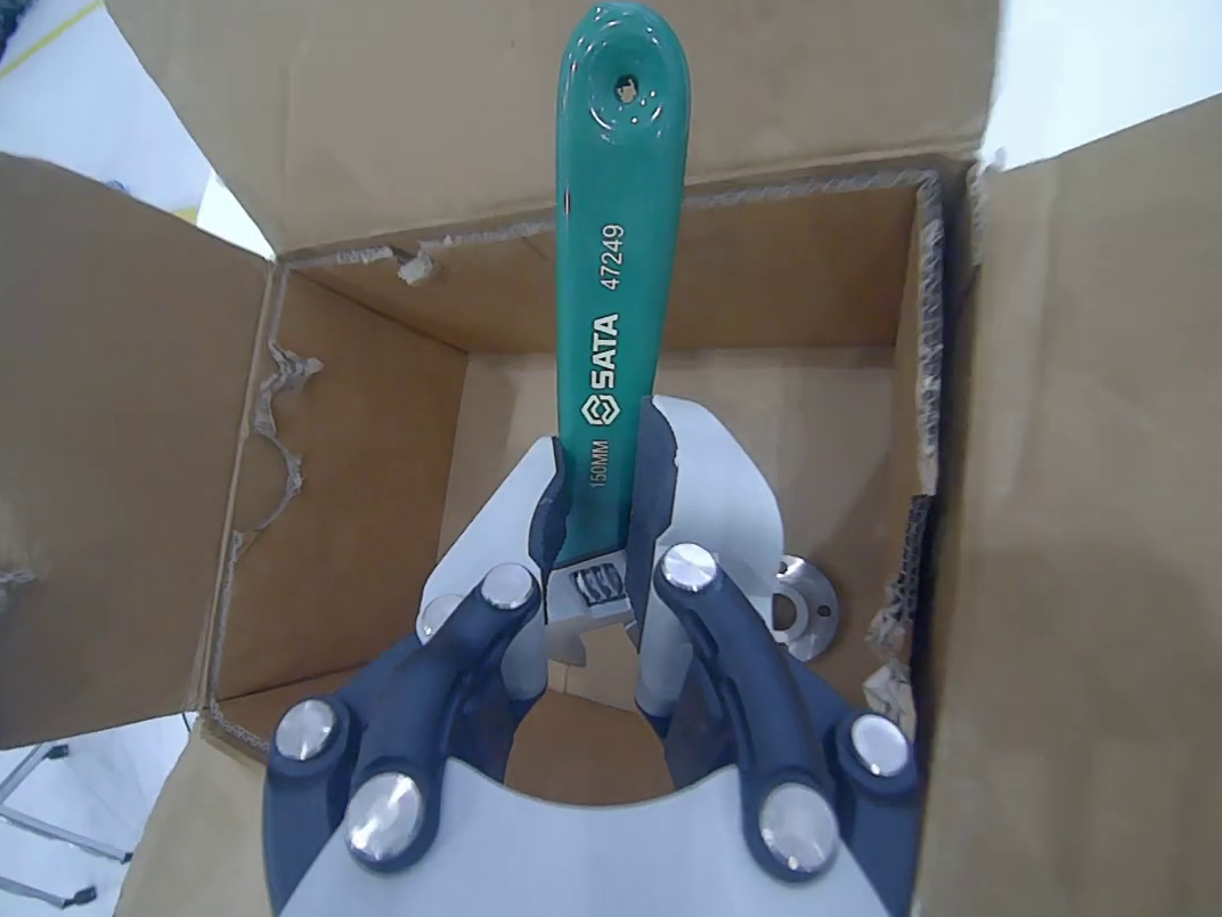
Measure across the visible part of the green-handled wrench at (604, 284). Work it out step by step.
Real span ≈ 2.3 cm
Endpoints: (556, 284), (669, 284)
Apparent span = 669 - 556 = 113 px
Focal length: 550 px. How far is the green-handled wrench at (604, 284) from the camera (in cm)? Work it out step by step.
Distance from the camera = focal length × real span / apparent span = 550 × 2.3 / 113 = 11.2 cm
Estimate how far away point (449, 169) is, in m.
0.208
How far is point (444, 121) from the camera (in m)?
0.194
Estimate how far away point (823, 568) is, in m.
0.288
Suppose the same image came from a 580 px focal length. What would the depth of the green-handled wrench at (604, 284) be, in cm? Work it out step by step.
Distance from the camera = focal length × real span / apparent span = 580 × 2.3 / 113 = 11.8 cm
